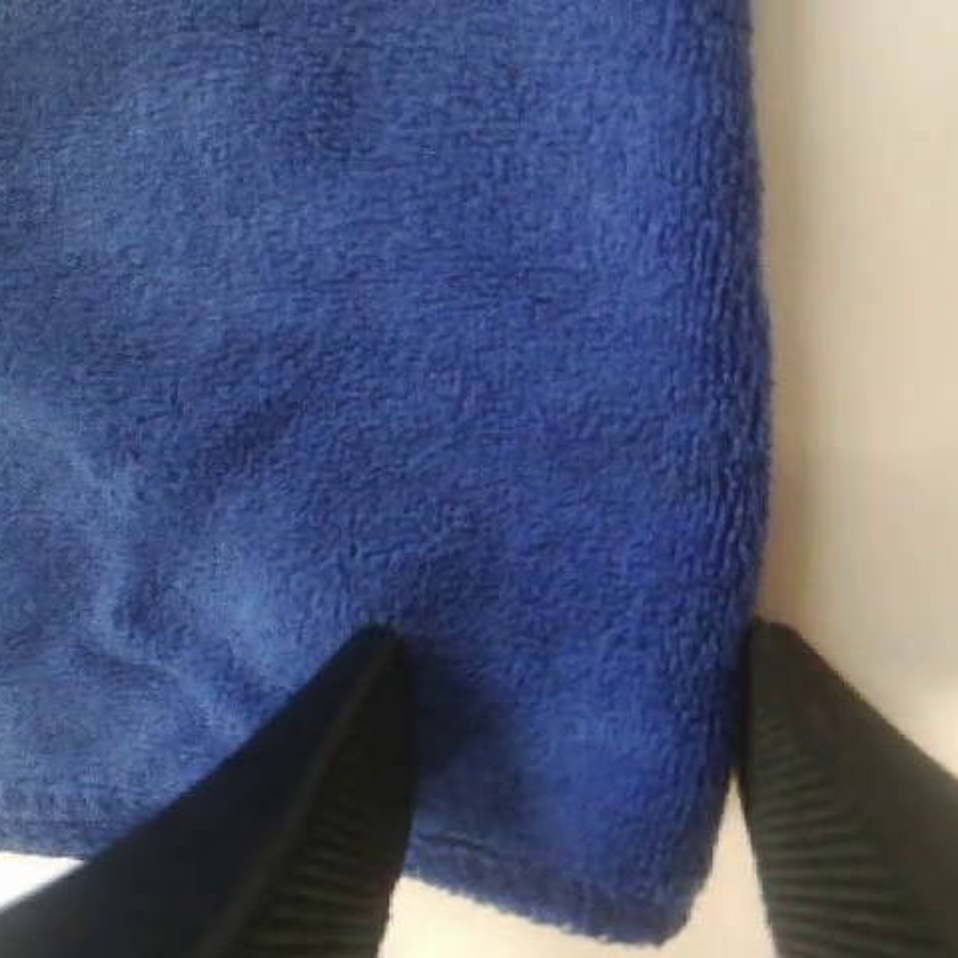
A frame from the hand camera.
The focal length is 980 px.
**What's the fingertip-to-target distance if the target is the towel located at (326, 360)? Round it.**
The fingertips are 5 cm from the towel located at (326, 360).

